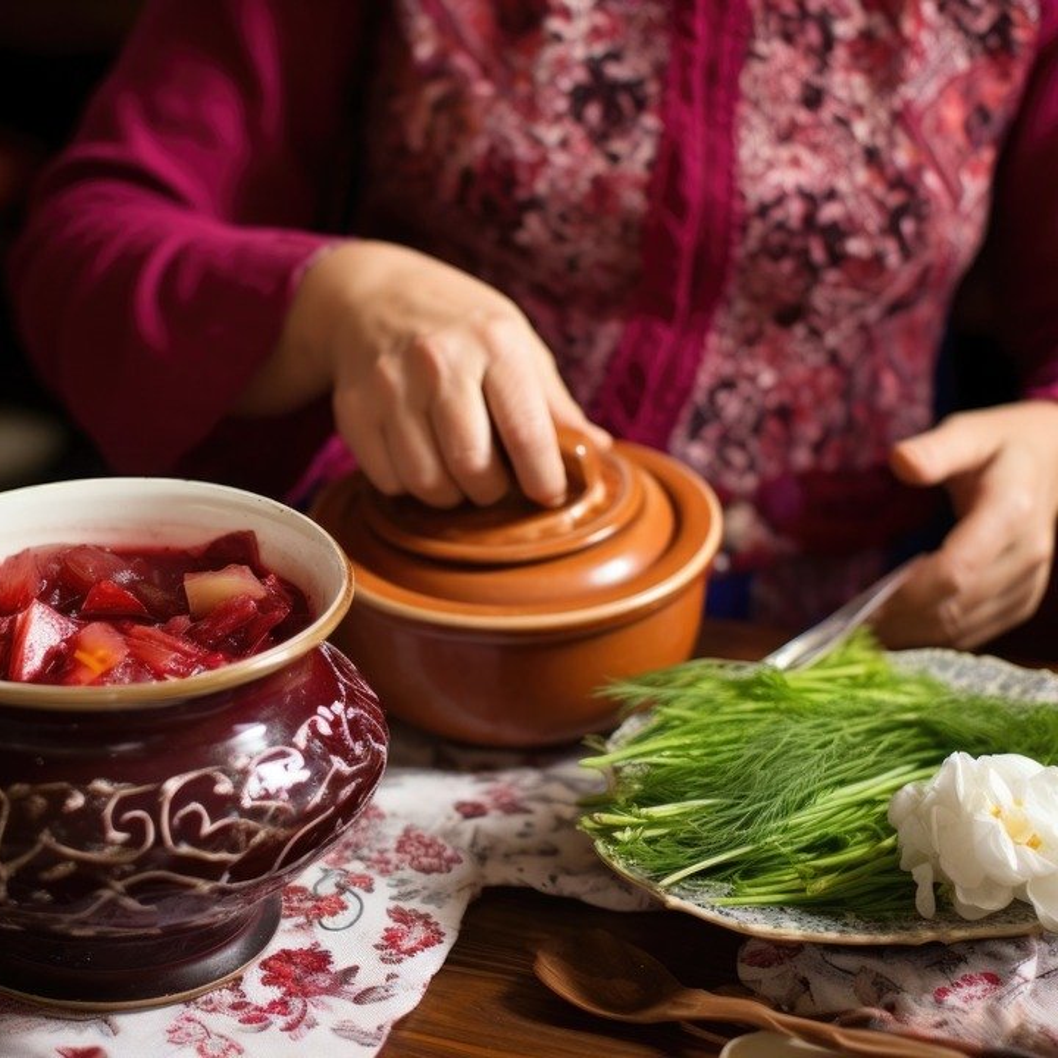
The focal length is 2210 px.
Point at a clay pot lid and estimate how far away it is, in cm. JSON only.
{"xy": [531, 542], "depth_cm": 104.7}
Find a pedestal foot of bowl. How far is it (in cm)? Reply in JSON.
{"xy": [108, 960], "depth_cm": 86.5}
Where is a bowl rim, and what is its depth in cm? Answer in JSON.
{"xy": [108, 692], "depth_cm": 79.8}
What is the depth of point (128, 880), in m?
0.81
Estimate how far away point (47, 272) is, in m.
1.34
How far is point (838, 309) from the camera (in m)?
1.32
